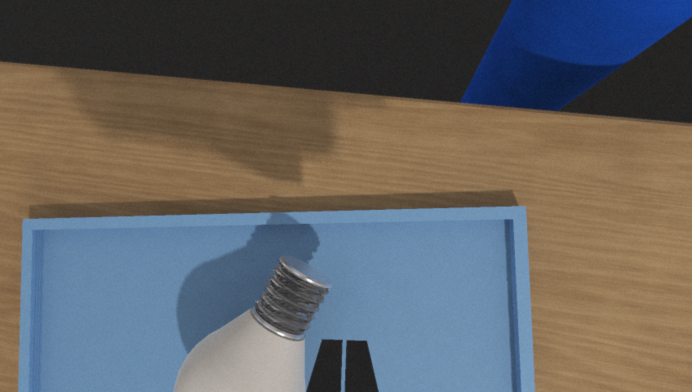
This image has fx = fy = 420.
Check which of the bulb located at (261, 338) and the spot at (98, 262) is farther from the camera. -> the spot at (98, 262)
Quick one: depth of the spot at (325, 253)? No need to be exact. -> 8 inches
The bulb located at (261, 338) and the spot at (647, 72): distance? No need to be exact. -> 50 inches
camera to the tray located at (213, 269) distance pls
No need to be exact. -> 8 inches
does the spot at (68, 185) exceed 6 inches in distance from the camera
Write 1 for yes and 0 for no. -> 1
